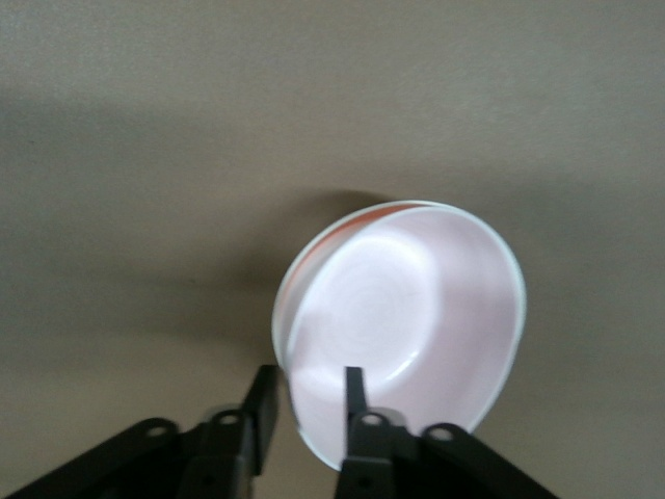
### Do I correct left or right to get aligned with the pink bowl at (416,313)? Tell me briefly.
Confirmed: right.

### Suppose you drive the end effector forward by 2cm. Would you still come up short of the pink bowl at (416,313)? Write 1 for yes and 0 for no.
1

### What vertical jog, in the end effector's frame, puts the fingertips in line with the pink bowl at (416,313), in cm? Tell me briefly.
Nudge it 2.9cm up.

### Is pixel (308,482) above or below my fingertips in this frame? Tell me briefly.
In the frame, pixel (308,482) is below the fingertips.

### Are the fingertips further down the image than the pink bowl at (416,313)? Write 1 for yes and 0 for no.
1.

